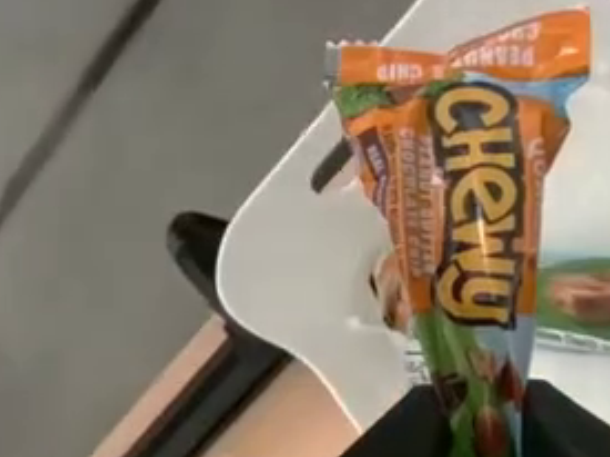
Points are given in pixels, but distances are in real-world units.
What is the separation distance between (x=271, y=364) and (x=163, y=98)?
1.509 metres

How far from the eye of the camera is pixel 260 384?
0.313 meters

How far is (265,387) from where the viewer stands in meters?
0.311

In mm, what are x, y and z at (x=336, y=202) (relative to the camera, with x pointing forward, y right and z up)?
(232, 11, 8)

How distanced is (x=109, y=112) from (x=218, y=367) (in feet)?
5.337

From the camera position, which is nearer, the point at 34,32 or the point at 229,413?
the point at 229,413

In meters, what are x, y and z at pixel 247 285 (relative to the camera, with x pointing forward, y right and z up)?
(0.232, -0.017, -0.018)

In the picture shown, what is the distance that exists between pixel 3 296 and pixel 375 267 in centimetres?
193.4

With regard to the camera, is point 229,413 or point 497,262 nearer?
point 497,262

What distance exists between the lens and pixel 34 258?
195.1 centimetres

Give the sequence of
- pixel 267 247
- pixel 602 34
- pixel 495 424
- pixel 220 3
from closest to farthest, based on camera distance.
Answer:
1. pixel 495 424
2. pixel 602 34
3. pixel 267 247
4. pixel 220 3

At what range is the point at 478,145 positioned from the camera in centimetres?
9.3

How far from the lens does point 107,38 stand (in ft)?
6.229

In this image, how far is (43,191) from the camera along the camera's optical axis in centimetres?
196.6

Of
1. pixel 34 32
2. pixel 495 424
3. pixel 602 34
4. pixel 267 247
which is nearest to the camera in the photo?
pixel 495 424

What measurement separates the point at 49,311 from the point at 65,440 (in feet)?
1.052

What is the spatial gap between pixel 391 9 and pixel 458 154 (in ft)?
4.465

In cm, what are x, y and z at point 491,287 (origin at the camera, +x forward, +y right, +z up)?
(9.0, 2.4, -0.8)

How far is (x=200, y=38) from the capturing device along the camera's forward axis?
1699 mm

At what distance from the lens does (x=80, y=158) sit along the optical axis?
6.205ft

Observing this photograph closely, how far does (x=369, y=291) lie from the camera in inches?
9.84

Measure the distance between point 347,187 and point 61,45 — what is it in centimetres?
194.4

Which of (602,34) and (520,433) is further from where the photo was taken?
(602,34)
